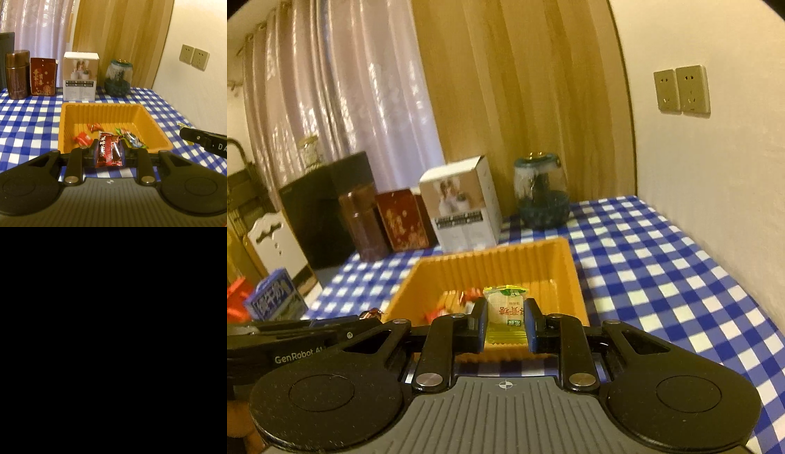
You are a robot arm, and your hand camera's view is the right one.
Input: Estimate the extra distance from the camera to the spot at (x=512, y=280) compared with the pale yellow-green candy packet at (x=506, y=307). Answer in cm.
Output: The depth gap between the pale yellow-green candy packet at (x=506, y=307) and the farther spot at (x=512, y=280) is 30.9 cm.
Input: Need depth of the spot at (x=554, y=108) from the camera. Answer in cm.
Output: From the lens, the spot at (x=554, y=108) is about 58.6 cm away.
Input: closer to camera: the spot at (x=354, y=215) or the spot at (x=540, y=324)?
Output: In this photo, of the spot at (x=354, y=215) and the spot at (x=540, y=324), the one closer to the camera is the spot at (x=540, y=324).
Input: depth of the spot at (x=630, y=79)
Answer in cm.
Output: The spot at (x=630, y=79) appears at a camera distance of 52.7 cm.
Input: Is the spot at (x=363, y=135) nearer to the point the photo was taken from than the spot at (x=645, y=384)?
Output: Nope.
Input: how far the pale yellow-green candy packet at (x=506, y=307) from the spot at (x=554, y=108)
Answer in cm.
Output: From the pale yellow-green candy packet at (x=506, y=307) to the spot at (x=554, y=108) it is 59.0 cm.
